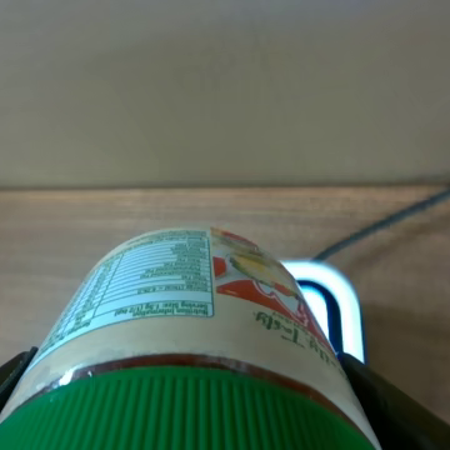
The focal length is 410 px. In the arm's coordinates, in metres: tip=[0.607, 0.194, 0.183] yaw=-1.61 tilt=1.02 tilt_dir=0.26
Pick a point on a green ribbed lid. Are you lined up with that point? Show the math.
Green ribbed lid: at (138, 408)
Going straight down, the gripper lands at: (185, 372)
Gap right in the picture ≈ 0.010 m, after correcting for the viewing angle (in raw pixels, the point is left of the landing spot)
Gap up in the picture ≈ -0.012 m
Picture right, in the arm's axes = (cos(yaw), sin(yaw)) = (cos(-1.61), sin(-1.61)) = (-0.039, -0.999)
Picture up, in the arm's axes = (-sin(yaw), cos(yaw)) = (0.999, -0.039)
Move = gap right × picture right + gap up × picture up = 0.010 × (-0.039, -0.999) + (-0.012) × (0.999, -0.039) = (-0.012, -0.010) m
New position = tip + move = (0.607, 0.194) + (-0.012, -0.010) = (0.595, 0.184) m
Length of the move = √((-0.012)² + (-0.010)²) = 0.016 m
Lined up (within 0.02 m)? 0.016 < 0.02, so yes
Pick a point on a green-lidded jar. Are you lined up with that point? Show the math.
Green-lidded jar: at (185, 361)
Going straight down, the gripper lands at: (185, 372)
Gap right in the picture ≈ 0.015 m
Gap up in the picture ≈ -0.005 m, after correcting for the viewing angle (in raw pixels, the point is above the landing spot)
Picture right, in the arm's axes = (cos(yaw), sin(yaw)) = (cos(-1.61), sin(-1.61)) = (-0.039, -0.999)
Picture up, in the arm's axes = (-sin(yaw), cos(yaw)) = (0.999, -0.039)
Move = gap right × picture right + gap up × picture up = 0.015 × (-0.039, -0.999) + (-0.005) × (0.999, -0.039) = (-0.006, -0.015) m
New position = tip + move = (0.607, 0.194) + (-0.006, -0.015) = (0.601, 0.179) m
Length of the move = √((-0.006)² + (-0.015)²) = 0.016 m
Lined up (within 0.02 m)? 0.016 < 0.02, so yes
